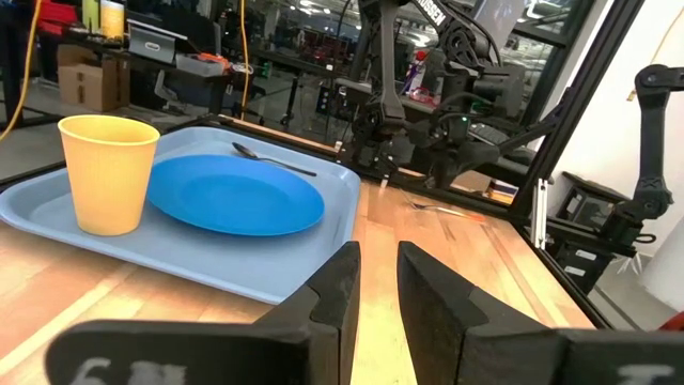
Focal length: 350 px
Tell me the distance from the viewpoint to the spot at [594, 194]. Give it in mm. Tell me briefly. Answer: Seen from the camera, the spot at [594, 194] lies at a depth of 3012 millimeters.
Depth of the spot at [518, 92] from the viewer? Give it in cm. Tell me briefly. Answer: The camera is separated from the spot at [518, 92] by 53.1 centimeters.
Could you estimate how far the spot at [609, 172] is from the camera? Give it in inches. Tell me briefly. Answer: Relative to the camera, the spot at [609, 172] sits at a depth of 113.4 inches.
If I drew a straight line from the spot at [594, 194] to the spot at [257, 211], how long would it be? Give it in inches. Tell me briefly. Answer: The spot at [594, 194] and the spot at [257, 211] sit about 134.7 inches from each other.
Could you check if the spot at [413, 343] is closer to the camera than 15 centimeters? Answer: yes
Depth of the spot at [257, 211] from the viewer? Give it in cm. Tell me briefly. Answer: The spot at [257, 211] sits 50.1 centimeters from the camera.
